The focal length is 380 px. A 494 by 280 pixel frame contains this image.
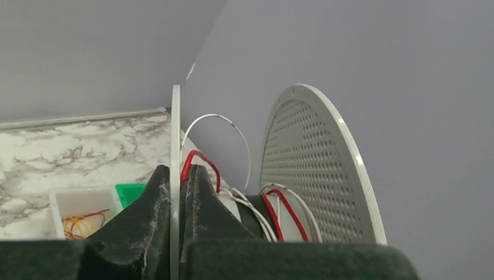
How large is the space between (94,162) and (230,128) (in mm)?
363

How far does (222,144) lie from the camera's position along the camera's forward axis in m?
1.04

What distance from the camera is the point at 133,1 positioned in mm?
782

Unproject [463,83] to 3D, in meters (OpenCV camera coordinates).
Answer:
(0.360, -0.096, 0.682)

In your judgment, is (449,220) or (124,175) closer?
(449,220)

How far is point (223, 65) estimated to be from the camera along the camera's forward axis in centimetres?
100.5

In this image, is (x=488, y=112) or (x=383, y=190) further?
(x=383, y=190)

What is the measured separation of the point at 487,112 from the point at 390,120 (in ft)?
0.50

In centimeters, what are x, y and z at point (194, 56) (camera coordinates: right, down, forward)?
(-14.8, -23.2, 105.3)

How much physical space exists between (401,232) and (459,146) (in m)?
0.20

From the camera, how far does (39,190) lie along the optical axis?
0.69 meters

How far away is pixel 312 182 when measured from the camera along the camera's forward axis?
184 millimetres

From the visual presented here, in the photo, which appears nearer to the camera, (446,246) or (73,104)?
(446,246)

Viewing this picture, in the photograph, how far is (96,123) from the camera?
2.986 ft

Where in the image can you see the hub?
(198, 160)

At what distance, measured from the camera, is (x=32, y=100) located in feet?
2.56

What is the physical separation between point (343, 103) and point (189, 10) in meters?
0.42

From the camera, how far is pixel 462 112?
0.69 meters
